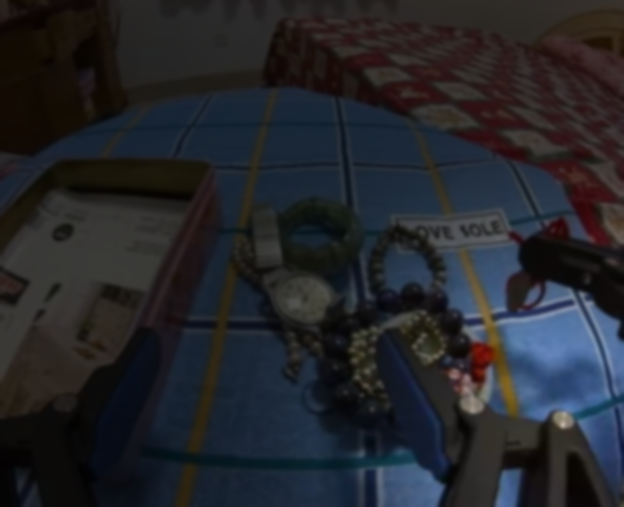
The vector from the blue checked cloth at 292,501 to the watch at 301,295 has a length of ten centimetres.
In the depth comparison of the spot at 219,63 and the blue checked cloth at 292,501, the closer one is the blue checked cloth at 292,501.
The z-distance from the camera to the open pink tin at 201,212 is nineteen centimetres.
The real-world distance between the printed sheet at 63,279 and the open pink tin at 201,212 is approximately eleven centimetres.
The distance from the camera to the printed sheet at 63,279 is nineteen centimetres.
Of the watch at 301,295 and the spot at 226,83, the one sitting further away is the spot at 226,83.
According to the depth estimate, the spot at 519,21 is two hundred centimetres from the camera.
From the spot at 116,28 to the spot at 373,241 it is two hundred sixteen centimetres.
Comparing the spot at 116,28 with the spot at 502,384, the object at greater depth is the spot at 116,28.
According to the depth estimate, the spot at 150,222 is twenty-three centimetres from the camera.
